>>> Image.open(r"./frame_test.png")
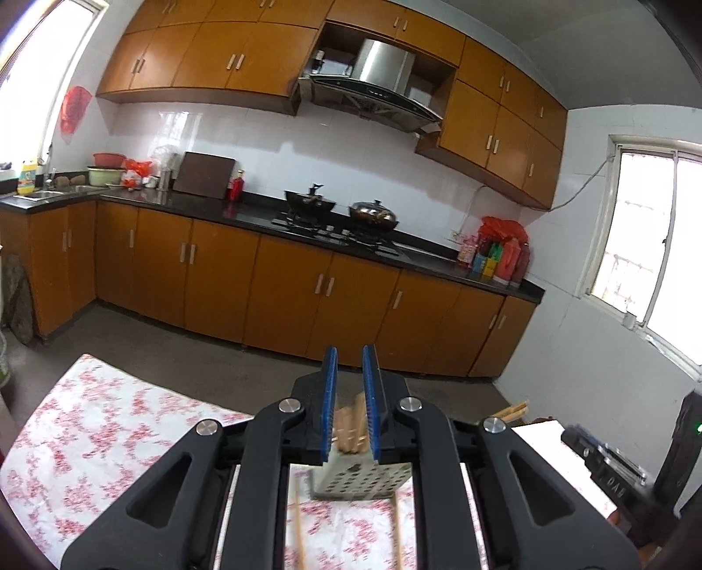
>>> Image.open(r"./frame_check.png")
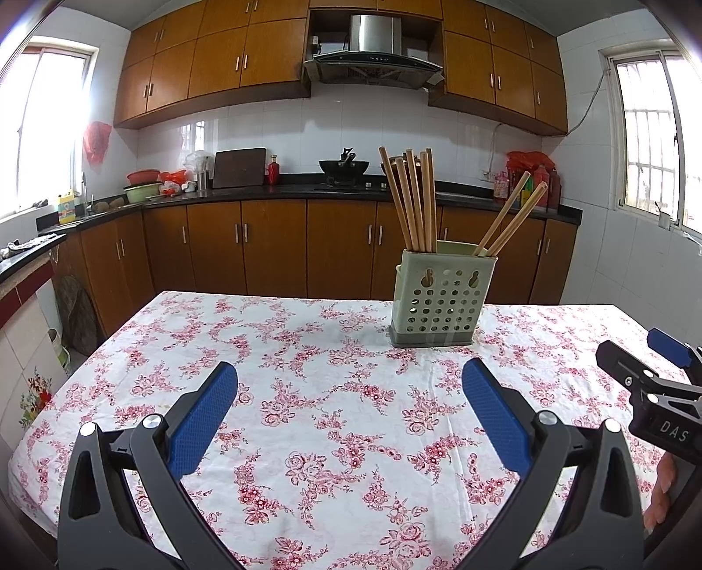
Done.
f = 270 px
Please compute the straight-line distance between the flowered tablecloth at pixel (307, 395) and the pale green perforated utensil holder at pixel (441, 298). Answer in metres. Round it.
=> 0.2 m
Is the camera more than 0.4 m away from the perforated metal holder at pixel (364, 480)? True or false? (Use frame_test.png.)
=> False
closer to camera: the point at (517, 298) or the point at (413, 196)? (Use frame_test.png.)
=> The point at (517, 298)
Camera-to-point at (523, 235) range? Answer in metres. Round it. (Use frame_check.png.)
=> 1.5 m
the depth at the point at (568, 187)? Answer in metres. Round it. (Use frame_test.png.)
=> 1.5 m
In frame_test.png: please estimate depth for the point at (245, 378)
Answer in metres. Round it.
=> 1.3 m
